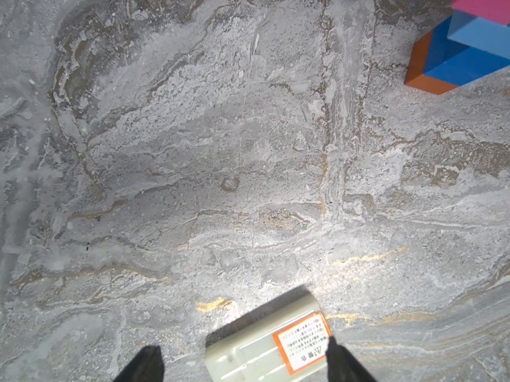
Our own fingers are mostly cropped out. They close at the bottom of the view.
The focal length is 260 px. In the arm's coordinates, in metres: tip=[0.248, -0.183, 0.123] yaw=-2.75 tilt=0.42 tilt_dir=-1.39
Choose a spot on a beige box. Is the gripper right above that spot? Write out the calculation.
Beige box: at (249, 373)
Spot straight below the gripper: (233, 272)
Gap right in the picture ≈ 0.012 m
Gap up in the picture ≈ -0.069 m
Picture right, in the arm's axes = (cos(yaw), sin(yaw)) = (cos(-2.75), sin(-2.75)) = (-0.924, -0.382)
Picture up, in the arm's axes = (-sin(yaw), cos(yaw)) = (0.382, -0.924)
Move = gap right · picture right + gap up · picture up = 0.012 · (-0.924, -0.382) + (-0.069) · (0.382, -0.924) = (-0.037, 0.059) m
Target = tip + move = (0.248, -0.183) + (-0.037, 0.059) = (0.211, -0.124) m
Length of the move = √((-0.037)² + 0.059²) = 0.070 m
Lined up (within 0.02 m)? 0.070 ≥ 0.02, so no
